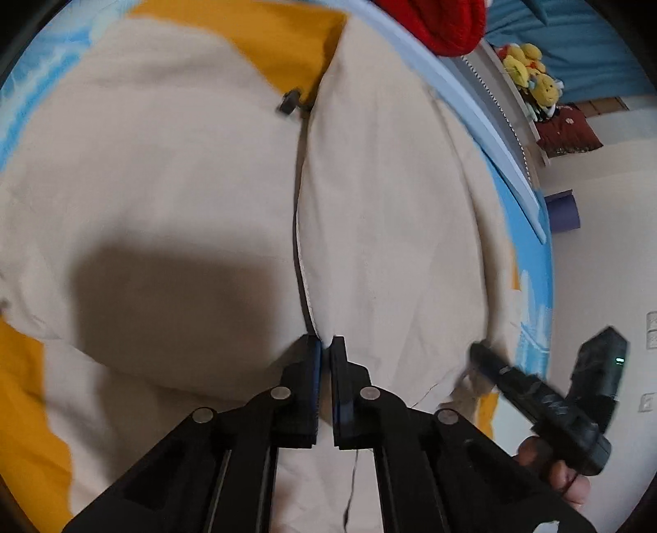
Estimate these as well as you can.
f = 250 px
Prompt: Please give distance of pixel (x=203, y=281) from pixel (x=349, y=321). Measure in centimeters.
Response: Approximately 8.3 centimeters.

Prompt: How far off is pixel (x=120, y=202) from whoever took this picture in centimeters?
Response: Approximately 8.6 centimeters.

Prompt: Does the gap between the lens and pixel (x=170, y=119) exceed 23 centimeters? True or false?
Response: False.

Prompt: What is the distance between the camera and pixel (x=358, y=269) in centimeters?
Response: Approximately 14.9 centimeters.

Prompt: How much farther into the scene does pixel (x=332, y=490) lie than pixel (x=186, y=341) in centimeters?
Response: Approximately 3.8 centimeters.

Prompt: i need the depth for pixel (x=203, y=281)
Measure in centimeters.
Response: Approximately 10.9 centimeters.

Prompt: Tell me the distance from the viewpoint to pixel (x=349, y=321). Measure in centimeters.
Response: Approximately 14.5 centimeters.

